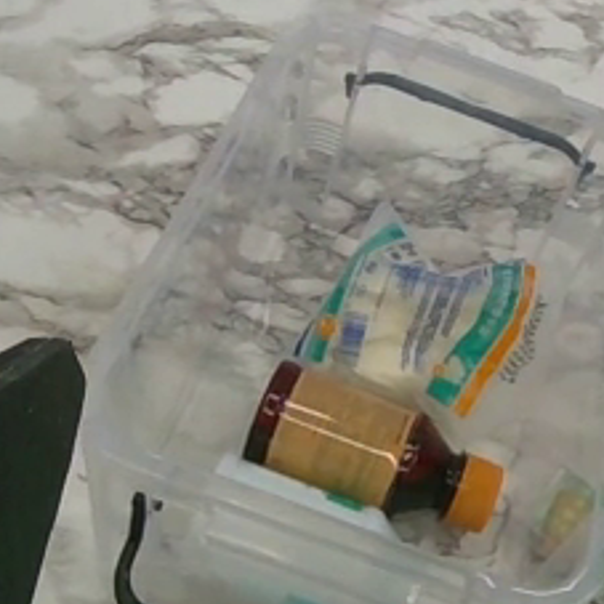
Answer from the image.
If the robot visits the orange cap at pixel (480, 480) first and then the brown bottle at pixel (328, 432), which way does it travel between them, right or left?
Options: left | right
left

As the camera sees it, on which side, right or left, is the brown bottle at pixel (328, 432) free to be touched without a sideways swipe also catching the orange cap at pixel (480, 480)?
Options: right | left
left

